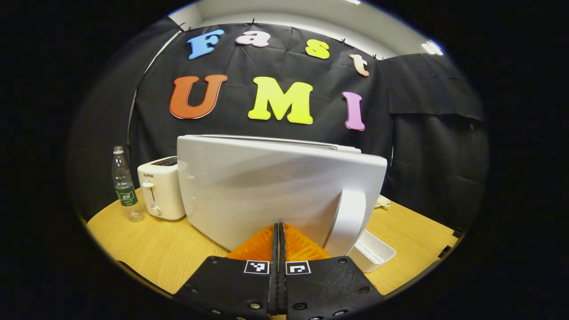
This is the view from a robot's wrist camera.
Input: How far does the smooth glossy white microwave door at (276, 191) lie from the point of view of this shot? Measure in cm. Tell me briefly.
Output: That's 14.4cm.
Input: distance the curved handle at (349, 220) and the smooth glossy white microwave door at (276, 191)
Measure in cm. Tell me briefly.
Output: Straight line: 7.9cm.
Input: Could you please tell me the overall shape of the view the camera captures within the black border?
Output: Roughly circular
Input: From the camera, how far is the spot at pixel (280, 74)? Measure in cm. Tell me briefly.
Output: I'd estimate 65.5cm.
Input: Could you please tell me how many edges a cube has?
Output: Twelve edges
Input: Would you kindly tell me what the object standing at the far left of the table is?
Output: It is a clear plastic bottle with a green label.
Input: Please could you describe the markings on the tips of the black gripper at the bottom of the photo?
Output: Black-and-white square marker patterns
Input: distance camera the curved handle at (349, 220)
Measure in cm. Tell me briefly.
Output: Looks like 10.3cm.
